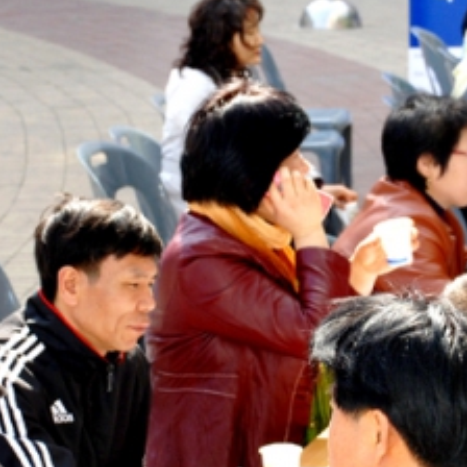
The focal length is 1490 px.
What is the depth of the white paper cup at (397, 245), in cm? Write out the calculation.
Edge pixels: (395, 217), (395, 268)
Actual size ≈ 13.6 cm
Size in the image = 268 - 217 = 51 px
Distance from the camera = focal length · actual size / size in the image = 1490 · 13.6 / 51 = 397.3 cm
